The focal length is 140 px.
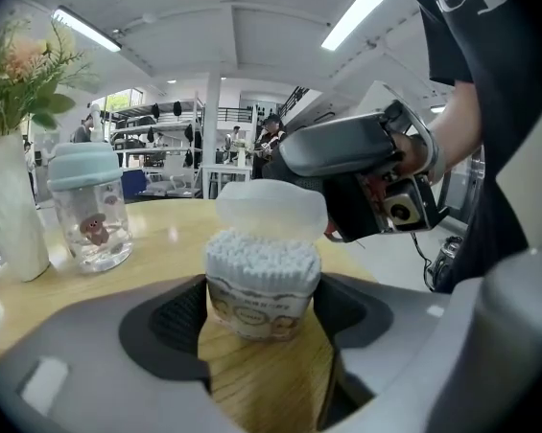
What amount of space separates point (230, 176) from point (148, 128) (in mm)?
1857

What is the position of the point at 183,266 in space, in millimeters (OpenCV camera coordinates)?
(-107, 65, 158)

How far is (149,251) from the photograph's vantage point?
0.545ft

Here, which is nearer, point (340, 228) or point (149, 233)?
point (340, 228)

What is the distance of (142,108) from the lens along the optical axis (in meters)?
1.67

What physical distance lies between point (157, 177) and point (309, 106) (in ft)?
14.73

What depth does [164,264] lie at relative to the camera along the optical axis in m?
0.15

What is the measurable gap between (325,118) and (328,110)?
0.38 meters

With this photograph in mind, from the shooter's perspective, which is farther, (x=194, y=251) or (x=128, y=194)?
(x=128, y=194)

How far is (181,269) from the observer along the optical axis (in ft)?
0.50

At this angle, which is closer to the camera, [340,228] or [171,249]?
[340,228]

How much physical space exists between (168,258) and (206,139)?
3.08 metres

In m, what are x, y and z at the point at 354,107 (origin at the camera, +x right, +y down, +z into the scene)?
(2.568, -3.211, 3.350)

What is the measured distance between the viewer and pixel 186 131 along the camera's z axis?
76.61 inches

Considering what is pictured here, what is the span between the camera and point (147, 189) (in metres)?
1.89

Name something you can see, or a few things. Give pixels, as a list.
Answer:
- lid (271,214)
- jar (262,288)

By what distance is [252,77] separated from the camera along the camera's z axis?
2.27 meters

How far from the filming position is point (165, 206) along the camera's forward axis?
1.114 feet
